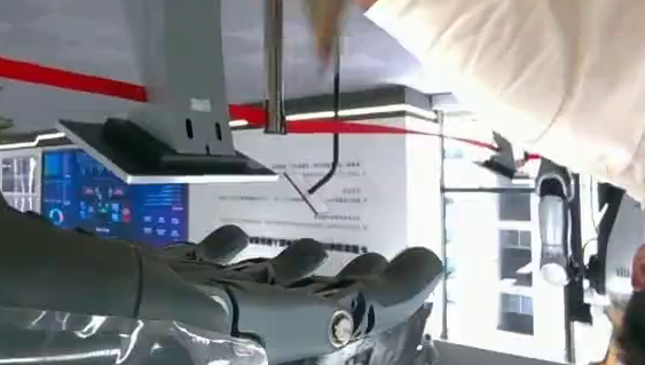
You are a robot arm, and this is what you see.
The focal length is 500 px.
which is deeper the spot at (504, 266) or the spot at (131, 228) The spot at (131, 228).
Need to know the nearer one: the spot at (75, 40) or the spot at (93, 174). The spot at (75, 40).
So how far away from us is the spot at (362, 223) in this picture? Around 5.56 metres.
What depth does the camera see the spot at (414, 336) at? Around 3.52 metres.
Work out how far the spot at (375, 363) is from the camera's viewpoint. Around 3.12 metres.
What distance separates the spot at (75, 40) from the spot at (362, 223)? Around 3.42 metres.
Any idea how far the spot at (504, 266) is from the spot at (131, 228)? Around 5.04 metres.
